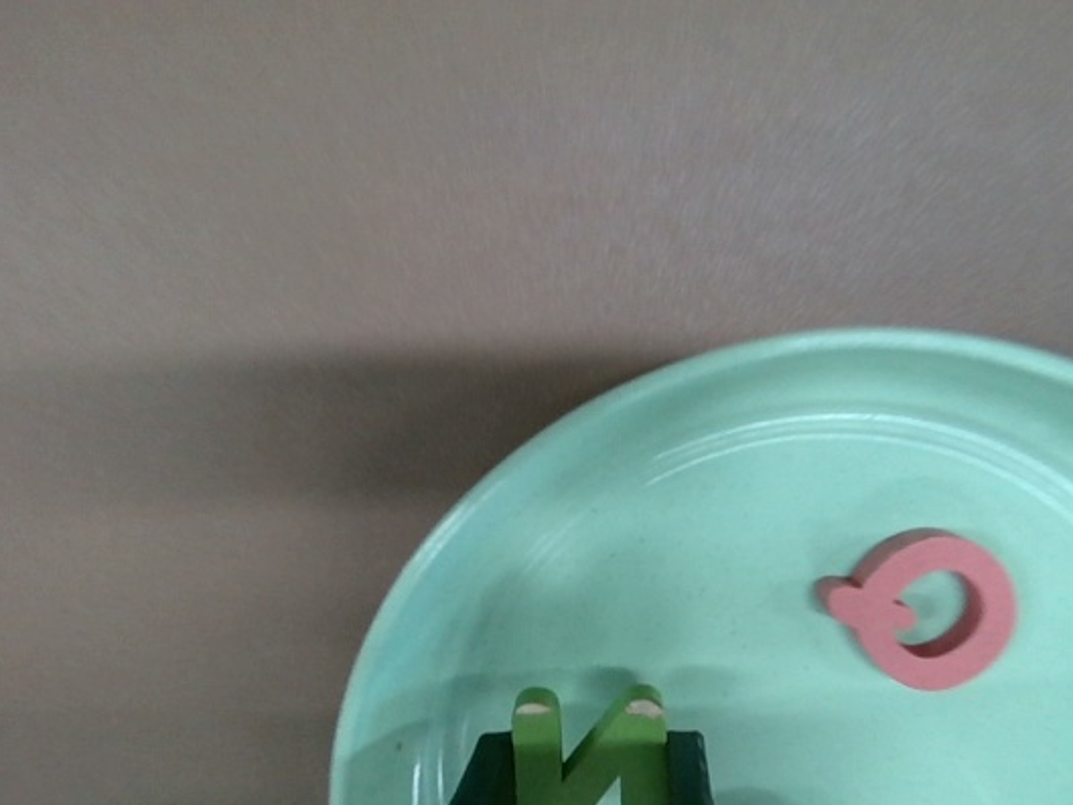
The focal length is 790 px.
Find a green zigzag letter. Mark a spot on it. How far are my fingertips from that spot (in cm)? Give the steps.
Where the fingertips would meet: at (589, 775), depth ≈ 16.4 cm
Green zigzag letter: at (621, 749), depth ≈ 14.7 cm
Forward = object depth − fingertip depth = 14.7 − 16.4 = -1.7 cm
Right of the fingertips ≈ 0.7 cm
Down from the fingertips ≈ -1.1 cm
Total distance = √(forward² + right² + down²) = √((-1.7)² + 0.7² + (-1.1)²) = 2.1 cm
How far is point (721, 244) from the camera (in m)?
0.15
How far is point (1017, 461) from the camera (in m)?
0.15
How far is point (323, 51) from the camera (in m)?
0.14
